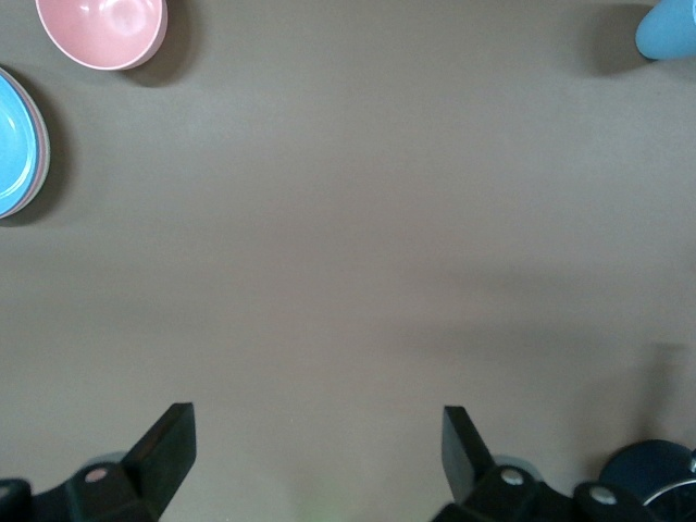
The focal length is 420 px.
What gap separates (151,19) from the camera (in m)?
0.488

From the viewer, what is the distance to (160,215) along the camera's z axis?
0.550 metres

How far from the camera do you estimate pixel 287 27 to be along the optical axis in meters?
0.498

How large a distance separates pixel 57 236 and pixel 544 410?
71.3 cm

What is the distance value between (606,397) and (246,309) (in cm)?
51.7

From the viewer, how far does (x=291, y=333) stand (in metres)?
0.578

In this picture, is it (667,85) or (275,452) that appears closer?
(667,85)

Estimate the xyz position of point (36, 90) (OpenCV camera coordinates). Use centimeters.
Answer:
(-39.3, -21.5, 52.1)

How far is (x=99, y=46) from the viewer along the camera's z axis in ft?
1.613

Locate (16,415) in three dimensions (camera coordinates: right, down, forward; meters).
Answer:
(-0.494, 0.227, 0.617)

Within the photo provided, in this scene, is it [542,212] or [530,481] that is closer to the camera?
[530,481]

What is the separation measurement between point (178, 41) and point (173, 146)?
12.4 cm

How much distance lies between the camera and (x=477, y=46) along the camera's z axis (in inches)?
19.59

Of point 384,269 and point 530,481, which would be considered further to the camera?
point 384,269

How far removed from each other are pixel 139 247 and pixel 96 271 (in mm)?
72

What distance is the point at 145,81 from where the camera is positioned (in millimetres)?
515

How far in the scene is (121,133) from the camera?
0.529 metres

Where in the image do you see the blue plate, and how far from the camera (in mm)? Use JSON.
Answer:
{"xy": [14, 141], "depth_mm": 518}
